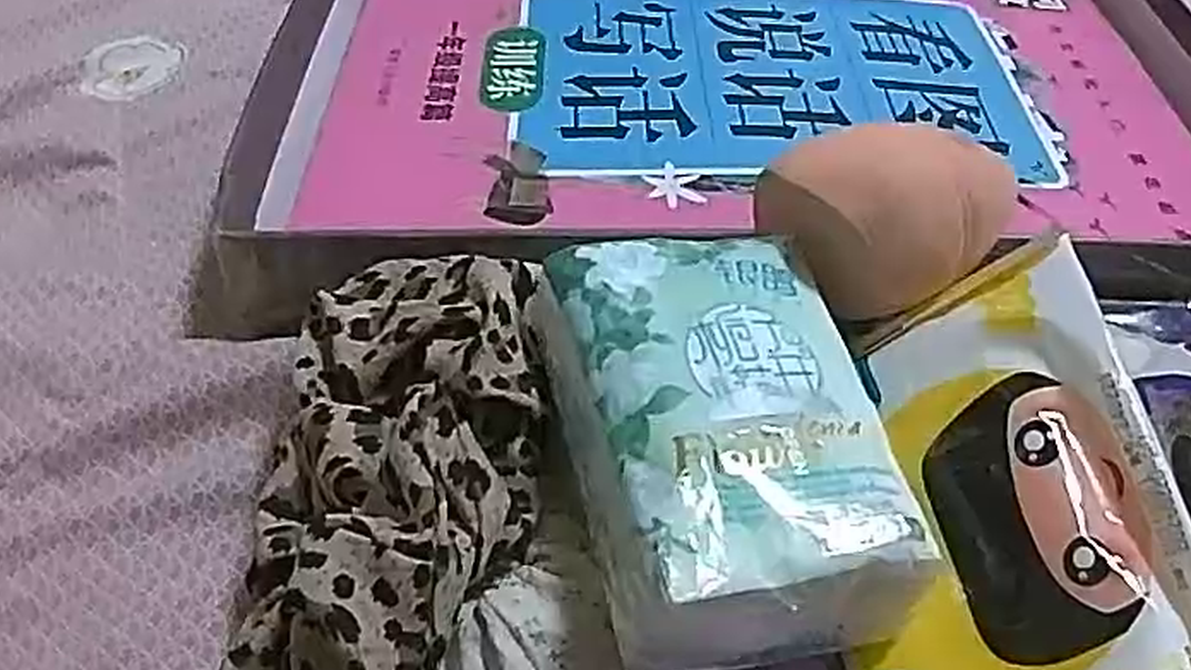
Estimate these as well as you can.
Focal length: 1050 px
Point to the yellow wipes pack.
<1047, 537>
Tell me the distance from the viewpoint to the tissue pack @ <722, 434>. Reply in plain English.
It's about 167 millimeters away.
